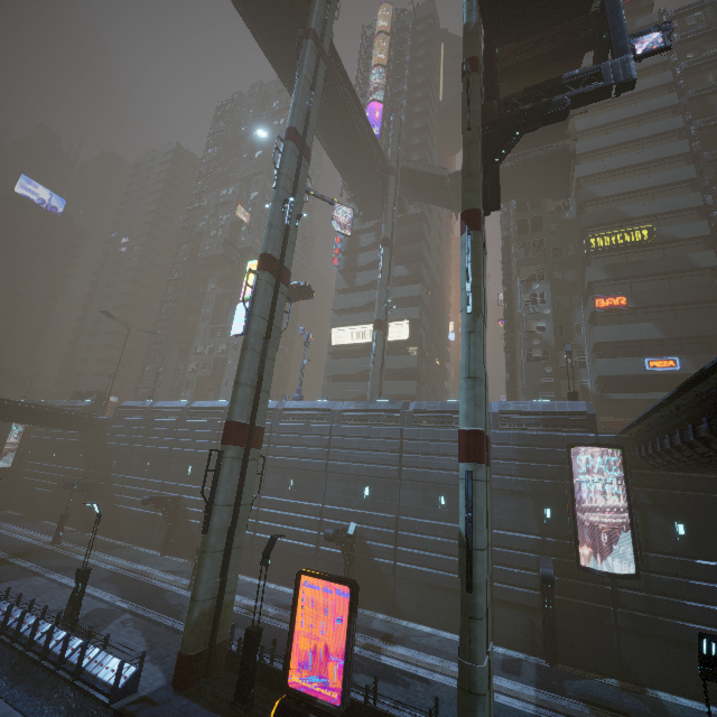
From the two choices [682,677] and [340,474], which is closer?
[682,677]

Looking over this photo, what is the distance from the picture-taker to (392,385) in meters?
40.3

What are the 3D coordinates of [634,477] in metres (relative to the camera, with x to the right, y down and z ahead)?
(15.18, 6.56, 19.70)

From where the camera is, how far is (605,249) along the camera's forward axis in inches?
1303

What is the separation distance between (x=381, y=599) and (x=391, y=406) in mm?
12921

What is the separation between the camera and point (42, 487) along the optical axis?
141ft

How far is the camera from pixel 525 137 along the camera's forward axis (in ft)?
101

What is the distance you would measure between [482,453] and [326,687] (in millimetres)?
10748

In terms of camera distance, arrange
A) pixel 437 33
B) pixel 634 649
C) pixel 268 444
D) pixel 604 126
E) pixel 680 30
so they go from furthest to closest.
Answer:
pixel 437 33 → pixel 680 30 → pixel 604 126 → pixel 268 444 → pixel 634 649

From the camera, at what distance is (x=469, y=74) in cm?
1688

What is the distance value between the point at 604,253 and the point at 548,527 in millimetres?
26233

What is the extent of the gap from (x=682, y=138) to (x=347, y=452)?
150ft

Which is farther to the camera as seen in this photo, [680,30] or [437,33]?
[437,33]

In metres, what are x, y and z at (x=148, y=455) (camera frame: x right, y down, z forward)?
(-21.79, 10.05, 37.19)

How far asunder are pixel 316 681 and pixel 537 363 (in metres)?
29.8

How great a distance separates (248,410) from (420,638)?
16.1 m

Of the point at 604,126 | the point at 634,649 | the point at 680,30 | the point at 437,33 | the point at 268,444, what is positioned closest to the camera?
the point at 634,649

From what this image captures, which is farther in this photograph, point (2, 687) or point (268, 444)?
point (268, 444)

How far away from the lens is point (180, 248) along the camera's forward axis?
230 feet

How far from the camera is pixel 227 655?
15.4 meters

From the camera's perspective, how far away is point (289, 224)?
2084 centimetres

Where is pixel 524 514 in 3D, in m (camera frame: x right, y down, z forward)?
(9.98, 9.38, 21.52)

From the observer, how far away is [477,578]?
10.7 metres
